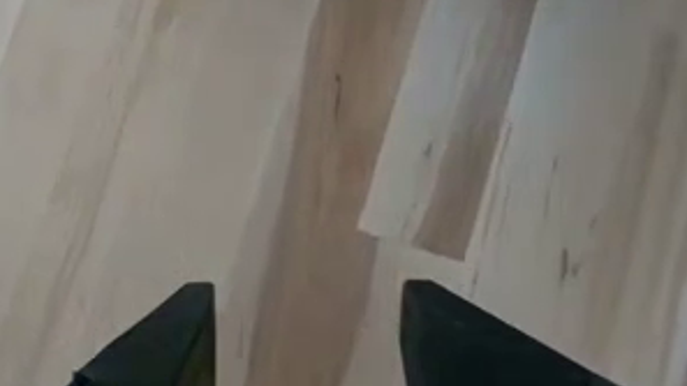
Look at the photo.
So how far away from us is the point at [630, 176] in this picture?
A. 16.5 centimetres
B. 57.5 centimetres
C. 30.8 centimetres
C
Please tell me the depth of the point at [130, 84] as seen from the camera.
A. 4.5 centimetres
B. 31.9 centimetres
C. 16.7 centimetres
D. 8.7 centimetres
B
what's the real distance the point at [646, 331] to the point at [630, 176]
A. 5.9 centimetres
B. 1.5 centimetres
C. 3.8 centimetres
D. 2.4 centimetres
A
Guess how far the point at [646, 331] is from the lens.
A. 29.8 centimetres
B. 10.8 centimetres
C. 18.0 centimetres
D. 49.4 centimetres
A
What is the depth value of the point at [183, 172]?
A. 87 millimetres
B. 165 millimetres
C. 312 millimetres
C
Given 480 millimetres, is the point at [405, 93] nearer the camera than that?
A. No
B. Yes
B
